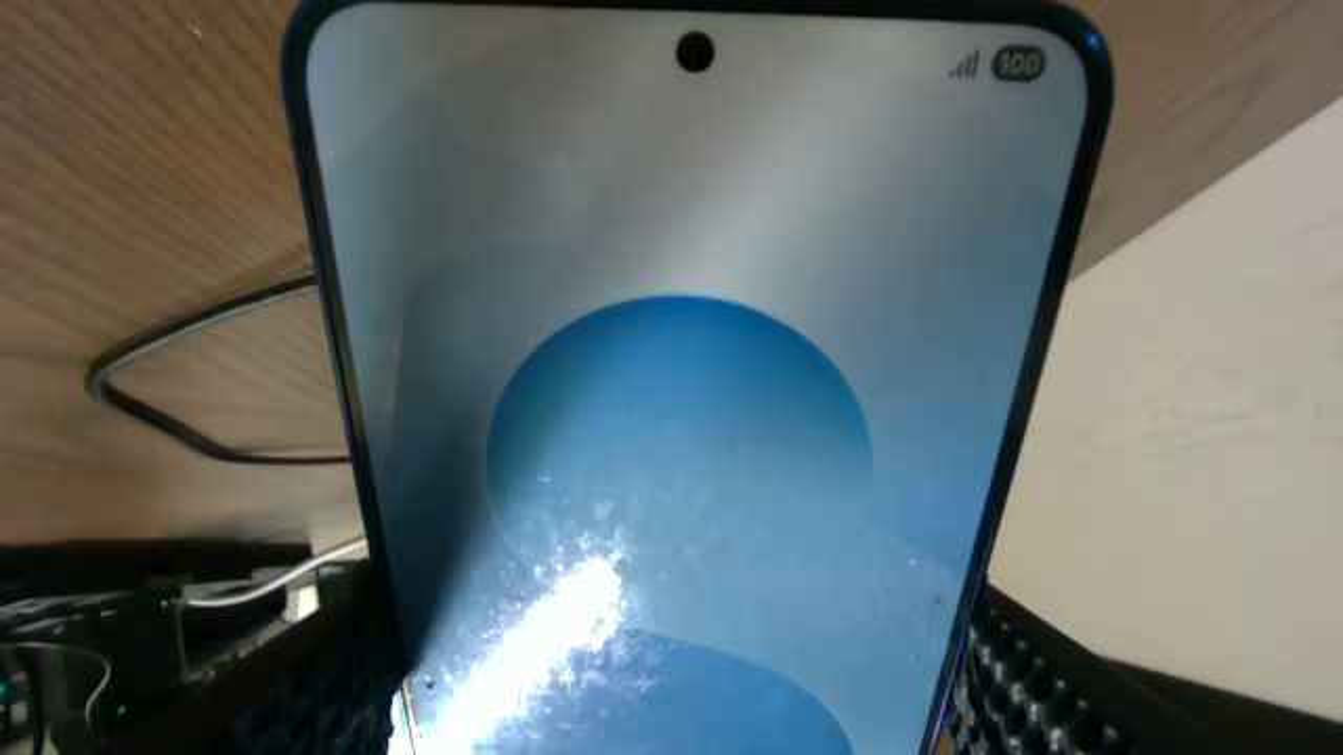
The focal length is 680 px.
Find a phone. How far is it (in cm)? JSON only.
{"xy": [697, 219], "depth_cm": 6.8}
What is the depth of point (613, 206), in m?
0.068
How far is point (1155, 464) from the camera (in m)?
0.558
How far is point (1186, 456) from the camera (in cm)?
52.2
